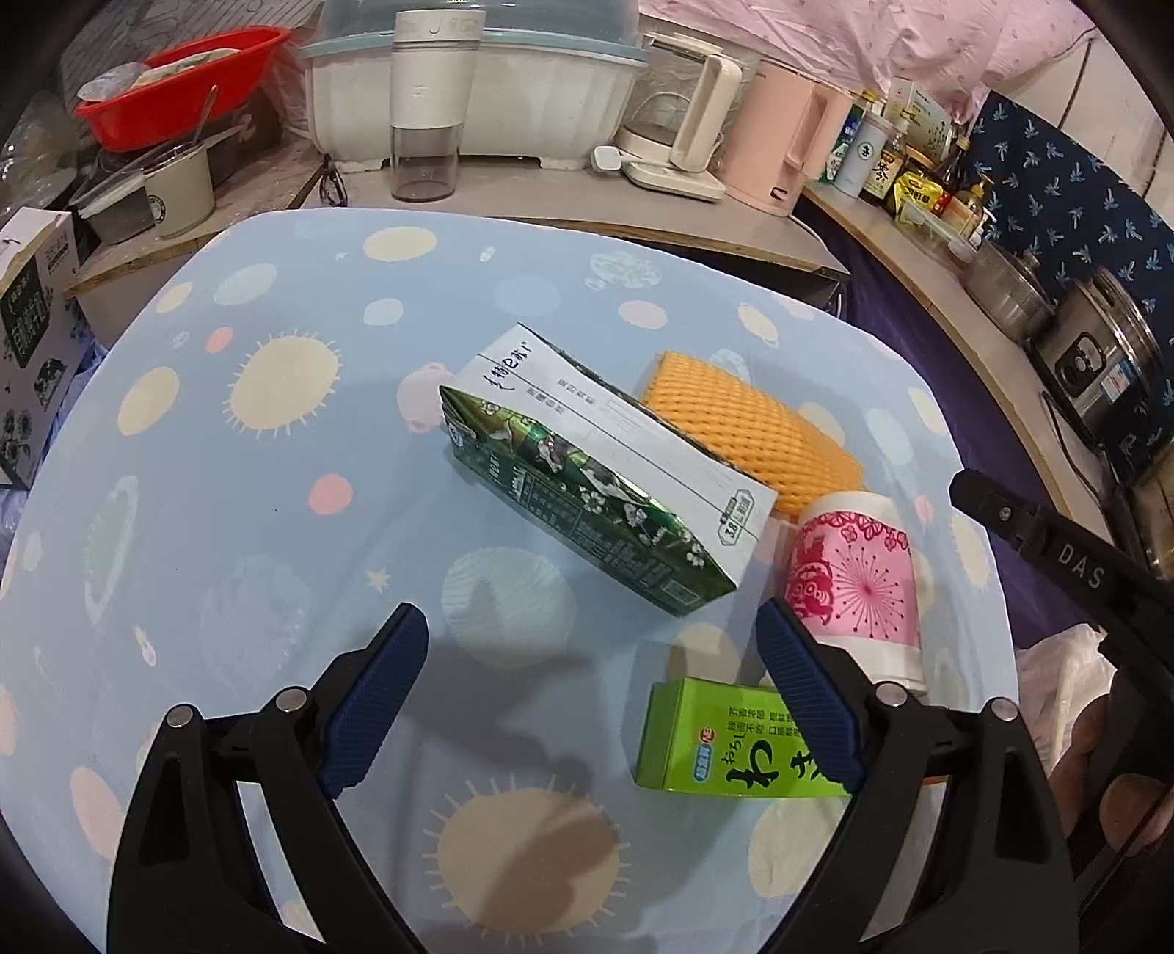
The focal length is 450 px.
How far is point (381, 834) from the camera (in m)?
0.102
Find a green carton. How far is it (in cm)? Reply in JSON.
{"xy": [711, 737], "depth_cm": 12.2}
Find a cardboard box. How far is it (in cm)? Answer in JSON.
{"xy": [662, 514], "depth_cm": 14.1}
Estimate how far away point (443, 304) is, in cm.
23.6
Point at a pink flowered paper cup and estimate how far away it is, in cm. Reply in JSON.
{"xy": [850, 574], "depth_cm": 14.7}
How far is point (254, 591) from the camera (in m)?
0.134
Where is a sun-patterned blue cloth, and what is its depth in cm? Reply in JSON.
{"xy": [250, 481], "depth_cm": 15.6}
